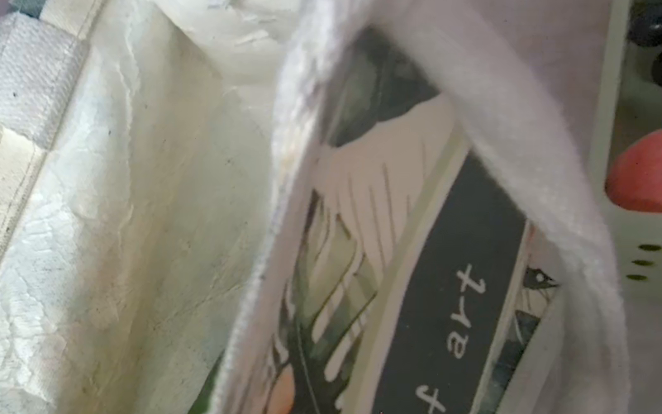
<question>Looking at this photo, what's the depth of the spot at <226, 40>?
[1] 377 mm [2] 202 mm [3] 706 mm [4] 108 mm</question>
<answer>[2] 202 mm</answer>
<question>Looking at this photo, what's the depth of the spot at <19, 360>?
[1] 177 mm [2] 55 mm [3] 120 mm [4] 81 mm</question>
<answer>[1] 177 mm</answer>
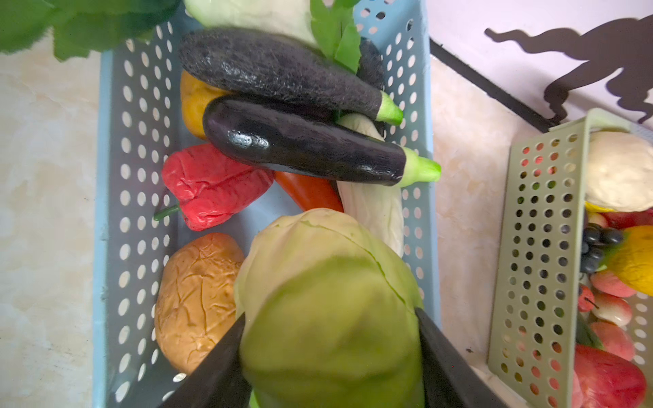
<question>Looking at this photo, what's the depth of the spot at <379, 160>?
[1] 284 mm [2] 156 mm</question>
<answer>[2] 156 mm</answer>
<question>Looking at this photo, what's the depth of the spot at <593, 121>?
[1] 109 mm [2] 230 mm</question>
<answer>[2] 230 mm</answer>
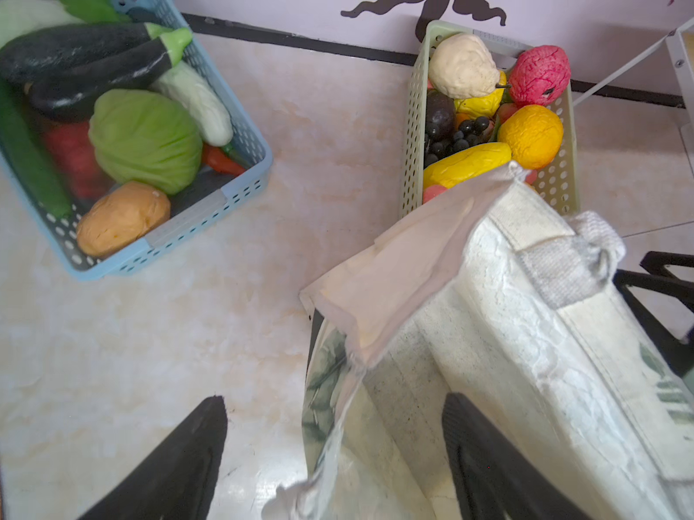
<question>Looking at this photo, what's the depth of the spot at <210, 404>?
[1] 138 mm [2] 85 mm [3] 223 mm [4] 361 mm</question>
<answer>[2] 85 mm</answer>
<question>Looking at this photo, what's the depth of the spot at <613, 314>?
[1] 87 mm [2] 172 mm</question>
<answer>[2] 172 mm</answer>
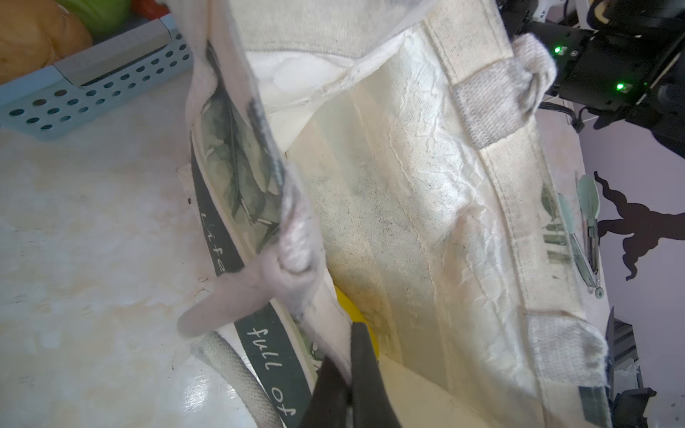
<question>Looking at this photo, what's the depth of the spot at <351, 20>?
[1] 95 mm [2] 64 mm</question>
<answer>[1] 95 mm</answer>
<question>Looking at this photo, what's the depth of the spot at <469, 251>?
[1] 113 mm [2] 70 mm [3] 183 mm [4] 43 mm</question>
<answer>[3] 183 mm</answer>
